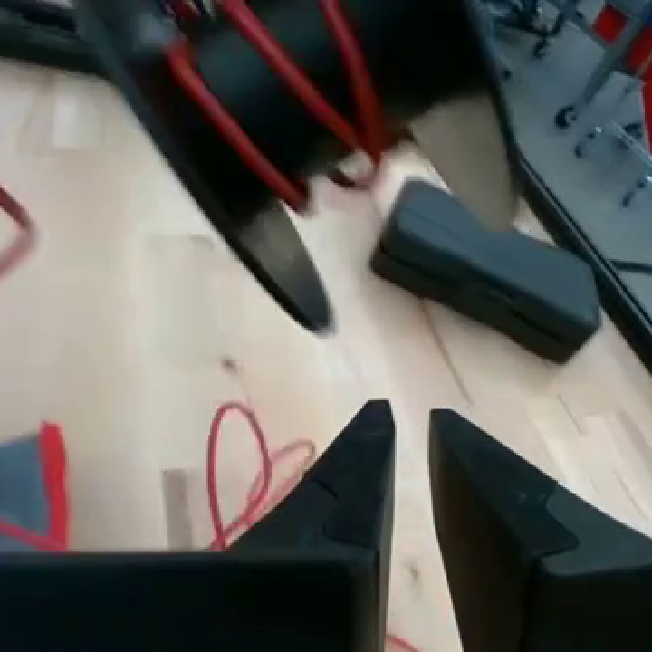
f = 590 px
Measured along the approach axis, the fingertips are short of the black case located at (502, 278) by 270 millimetres.
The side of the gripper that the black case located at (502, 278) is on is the right.
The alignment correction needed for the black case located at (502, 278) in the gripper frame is 82 millimetres right and 46 millimetres down.
